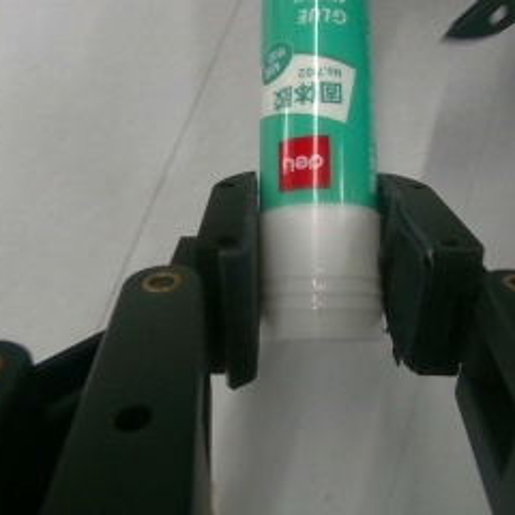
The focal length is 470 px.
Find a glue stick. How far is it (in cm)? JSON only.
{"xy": [318, 155], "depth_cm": 8.0}
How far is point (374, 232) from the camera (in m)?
0.085
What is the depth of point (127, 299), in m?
0.069
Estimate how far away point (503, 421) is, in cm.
7.0
